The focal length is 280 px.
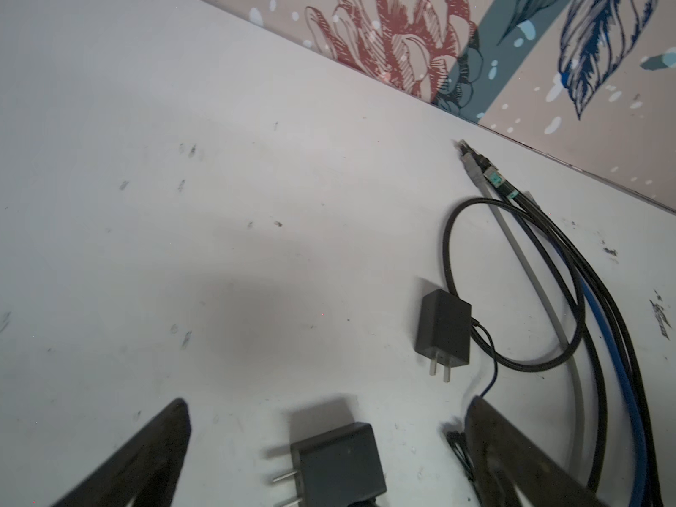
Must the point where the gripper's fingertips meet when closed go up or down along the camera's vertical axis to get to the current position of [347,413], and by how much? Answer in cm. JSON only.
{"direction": "down", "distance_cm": 5.7}

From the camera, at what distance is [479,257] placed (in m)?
0.319

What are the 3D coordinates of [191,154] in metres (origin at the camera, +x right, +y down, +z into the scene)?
(-0.130, -0.082, 0.245)

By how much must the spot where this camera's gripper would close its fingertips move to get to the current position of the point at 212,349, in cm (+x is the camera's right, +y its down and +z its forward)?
(-8.0, 1.1, 9.4)

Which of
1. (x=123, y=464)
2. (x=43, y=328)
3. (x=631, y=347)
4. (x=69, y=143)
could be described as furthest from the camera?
(x=631, y=347)

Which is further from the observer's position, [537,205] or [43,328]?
[537,205]

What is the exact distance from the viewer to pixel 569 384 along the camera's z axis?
0.288 metres

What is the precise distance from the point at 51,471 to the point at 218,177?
201mm

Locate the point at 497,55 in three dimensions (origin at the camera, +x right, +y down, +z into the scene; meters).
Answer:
(0.221, -0.259, 0.402)

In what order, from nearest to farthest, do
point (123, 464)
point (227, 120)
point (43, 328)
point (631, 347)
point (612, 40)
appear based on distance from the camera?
point (123, 464), point (43, 328), point (227, 120), point (631, 347), point (612, 40)

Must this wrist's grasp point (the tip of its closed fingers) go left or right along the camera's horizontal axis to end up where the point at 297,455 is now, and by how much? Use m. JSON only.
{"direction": "left", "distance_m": 0.019}

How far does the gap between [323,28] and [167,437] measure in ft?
1.513

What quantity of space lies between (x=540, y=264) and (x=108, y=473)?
411mm

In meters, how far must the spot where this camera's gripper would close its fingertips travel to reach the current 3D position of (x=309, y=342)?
0.122

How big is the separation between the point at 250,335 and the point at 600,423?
0.326m

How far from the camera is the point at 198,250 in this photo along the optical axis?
0.213 meters

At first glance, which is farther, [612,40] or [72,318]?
[612,40]

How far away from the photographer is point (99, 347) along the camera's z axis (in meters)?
0.168

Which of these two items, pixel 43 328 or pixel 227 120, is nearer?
pixel 43 328

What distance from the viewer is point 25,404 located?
0.483 ft

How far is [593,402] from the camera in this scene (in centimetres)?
29.0

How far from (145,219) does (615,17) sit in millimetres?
569

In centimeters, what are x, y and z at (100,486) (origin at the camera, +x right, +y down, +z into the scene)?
(-5.2, 4.7, 6.0)

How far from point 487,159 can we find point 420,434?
326 mm

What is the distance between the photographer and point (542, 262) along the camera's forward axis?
35.4cm

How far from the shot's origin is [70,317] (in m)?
0.169

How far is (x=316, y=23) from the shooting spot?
38.4 centimetres
